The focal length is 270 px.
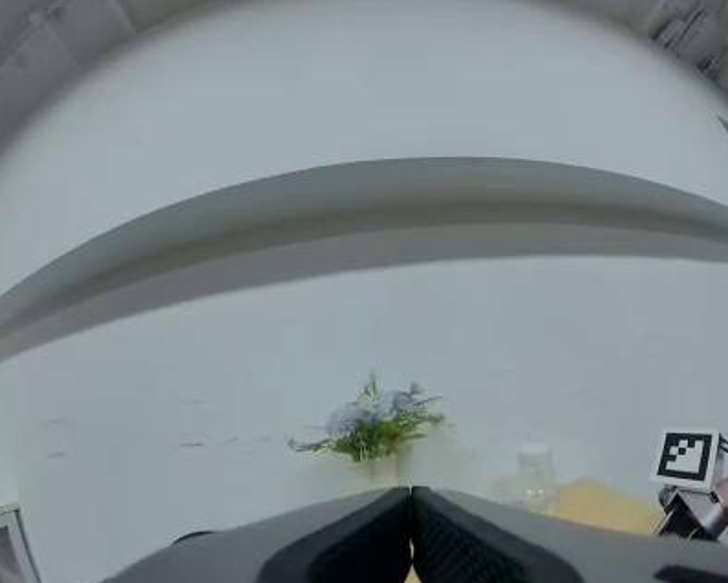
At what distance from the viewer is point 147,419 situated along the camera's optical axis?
0.552 m

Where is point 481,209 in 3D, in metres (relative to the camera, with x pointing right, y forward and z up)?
(0.297, 0.682, 0.223)

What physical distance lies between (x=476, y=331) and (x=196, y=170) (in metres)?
0.712

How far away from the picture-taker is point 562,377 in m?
0.515

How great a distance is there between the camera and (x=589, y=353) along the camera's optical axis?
20.79 inches

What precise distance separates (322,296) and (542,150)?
59.6 centimetres

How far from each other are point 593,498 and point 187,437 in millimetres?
905

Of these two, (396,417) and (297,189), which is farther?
(297,189)

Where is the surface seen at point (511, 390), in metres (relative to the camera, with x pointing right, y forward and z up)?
(0.318, 0.516, -0.206)

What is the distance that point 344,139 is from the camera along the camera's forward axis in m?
0.562

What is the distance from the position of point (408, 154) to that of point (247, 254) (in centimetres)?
43.1

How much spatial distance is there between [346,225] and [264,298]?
10.17 inches

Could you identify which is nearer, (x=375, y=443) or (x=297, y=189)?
(x=375, y=443)

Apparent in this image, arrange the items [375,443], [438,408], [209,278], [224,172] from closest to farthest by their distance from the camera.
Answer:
[375,443] → [438,408] → [224,172] → [209,278]

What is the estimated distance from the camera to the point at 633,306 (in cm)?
56.2

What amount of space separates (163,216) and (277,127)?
31.6cm

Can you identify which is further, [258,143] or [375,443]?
[258,143]

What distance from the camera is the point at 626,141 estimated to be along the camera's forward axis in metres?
0.565

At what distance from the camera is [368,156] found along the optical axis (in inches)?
21.31

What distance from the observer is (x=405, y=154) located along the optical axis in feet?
1.767

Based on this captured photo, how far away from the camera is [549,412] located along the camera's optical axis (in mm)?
490

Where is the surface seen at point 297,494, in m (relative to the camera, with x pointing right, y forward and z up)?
(-0.153, 0.472, -0.411)

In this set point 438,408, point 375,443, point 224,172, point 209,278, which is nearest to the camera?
point 375,443
